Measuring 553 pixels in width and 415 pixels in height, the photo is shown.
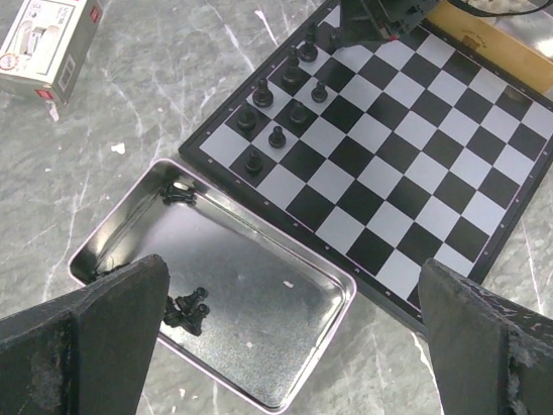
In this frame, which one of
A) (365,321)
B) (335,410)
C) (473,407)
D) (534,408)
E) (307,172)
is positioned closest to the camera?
(534,408)

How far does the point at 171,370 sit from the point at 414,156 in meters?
0.282

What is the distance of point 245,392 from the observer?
1.119 feet

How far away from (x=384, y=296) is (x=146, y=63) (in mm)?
321

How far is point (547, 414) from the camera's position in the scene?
6.5 cm

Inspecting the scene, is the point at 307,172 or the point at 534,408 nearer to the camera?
the point at 534,408

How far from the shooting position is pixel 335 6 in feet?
1.503

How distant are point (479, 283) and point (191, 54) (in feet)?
1.160

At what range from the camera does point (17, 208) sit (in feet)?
1.284

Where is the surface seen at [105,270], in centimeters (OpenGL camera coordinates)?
(-14.0, -5.2, -37.1)

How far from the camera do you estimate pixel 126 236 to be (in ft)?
1.252

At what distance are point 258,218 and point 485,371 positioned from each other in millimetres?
266

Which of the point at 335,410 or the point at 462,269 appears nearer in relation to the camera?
the point at 335,410

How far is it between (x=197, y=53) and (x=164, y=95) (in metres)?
0.059

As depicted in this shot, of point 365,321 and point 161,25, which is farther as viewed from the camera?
point 161,25

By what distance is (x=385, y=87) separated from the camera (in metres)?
0.426

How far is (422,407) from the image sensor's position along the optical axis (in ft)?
1.127

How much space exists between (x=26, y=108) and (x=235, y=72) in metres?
0.198

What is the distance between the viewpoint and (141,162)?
1.343ft

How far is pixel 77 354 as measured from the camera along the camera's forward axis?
0.309 ft

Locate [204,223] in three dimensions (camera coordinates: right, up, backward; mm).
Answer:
(-62, -14, -387)

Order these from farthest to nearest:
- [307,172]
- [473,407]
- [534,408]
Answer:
[307,172] > [473,407] > [534,408]

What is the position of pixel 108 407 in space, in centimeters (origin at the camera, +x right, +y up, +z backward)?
(-4.1, -4.9, -10.9)
